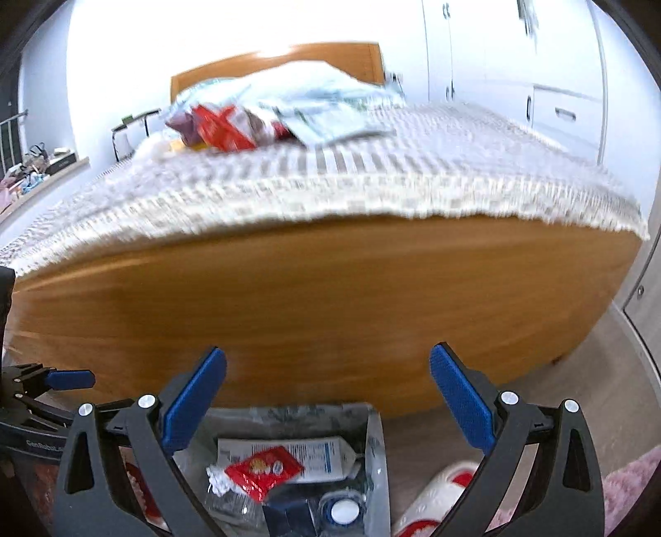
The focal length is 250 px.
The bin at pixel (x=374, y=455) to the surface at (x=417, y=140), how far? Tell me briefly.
Best guess: 34.7 cm.
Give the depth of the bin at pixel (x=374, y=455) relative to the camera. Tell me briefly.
The bin at pixel (x=374, y=455) sits about 22.5 cm away.
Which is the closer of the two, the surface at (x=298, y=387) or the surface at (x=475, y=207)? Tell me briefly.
The surface at (x=475, y=207).
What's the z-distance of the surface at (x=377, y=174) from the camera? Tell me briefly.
The depth is 14.9 cm.
